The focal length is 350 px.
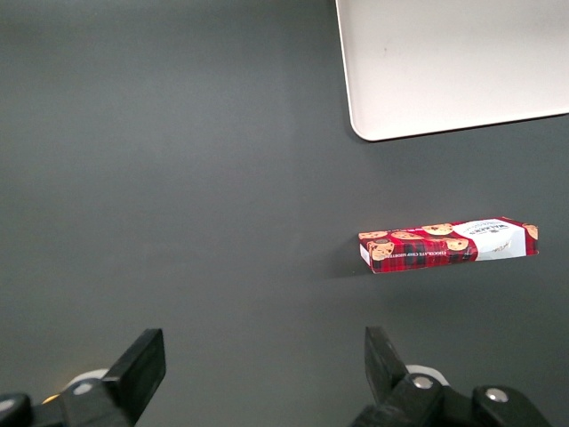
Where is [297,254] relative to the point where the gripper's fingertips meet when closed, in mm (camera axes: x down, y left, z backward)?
(7, -29, -399)

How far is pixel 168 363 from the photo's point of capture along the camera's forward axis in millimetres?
584

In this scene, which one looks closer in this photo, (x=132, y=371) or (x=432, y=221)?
(x=132, y=371)

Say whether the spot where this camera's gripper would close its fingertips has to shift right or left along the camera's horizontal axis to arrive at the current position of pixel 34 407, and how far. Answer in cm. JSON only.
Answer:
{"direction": "left", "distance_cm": 6.4}

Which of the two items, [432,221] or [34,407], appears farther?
[432,221]

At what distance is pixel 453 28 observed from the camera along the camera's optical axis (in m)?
0.523

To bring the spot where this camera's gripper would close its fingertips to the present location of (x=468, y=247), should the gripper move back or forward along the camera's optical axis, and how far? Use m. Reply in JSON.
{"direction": "forward", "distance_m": 0.306}

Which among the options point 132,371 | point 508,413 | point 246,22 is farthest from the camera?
point 246,22

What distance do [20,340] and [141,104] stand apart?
44.6 cm

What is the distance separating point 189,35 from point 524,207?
597 mm

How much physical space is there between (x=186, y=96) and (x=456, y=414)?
544 millimetres

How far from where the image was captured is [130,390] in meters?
0.117

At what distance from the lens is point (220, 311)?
57.3cm

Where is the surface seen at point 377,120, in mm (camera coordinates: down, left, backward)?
(-152, -141, -536)

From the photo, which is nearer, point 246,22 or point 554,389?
point 246,22

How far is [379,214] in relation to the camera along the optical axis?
0.555m

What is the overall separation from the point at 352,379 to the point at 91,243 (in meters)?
0.492

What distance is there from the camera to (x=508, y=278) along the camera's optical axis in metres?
0.566

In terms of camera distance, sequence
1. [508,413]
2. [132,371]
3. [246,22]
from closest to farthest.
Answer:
[508,413] → [132,371] → [246,22]

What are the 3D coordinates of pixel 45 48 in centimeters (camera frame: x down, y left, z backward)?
(-26.2, 37.3, -53.1)

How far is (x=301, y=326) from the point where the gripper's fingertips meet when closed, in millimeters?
433

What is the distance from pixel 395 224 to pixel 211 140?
323 mm

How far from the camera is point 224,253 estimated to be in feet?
1.846

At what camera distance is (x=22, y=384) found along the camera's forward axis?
23.17 inches

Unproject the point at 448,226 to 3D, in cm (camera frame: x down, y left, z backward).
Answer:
(1.3, -25.6, -54.6)

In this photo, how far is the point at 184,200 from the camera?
55.4 cm

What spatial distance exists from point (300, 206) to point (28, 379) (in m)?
0.550
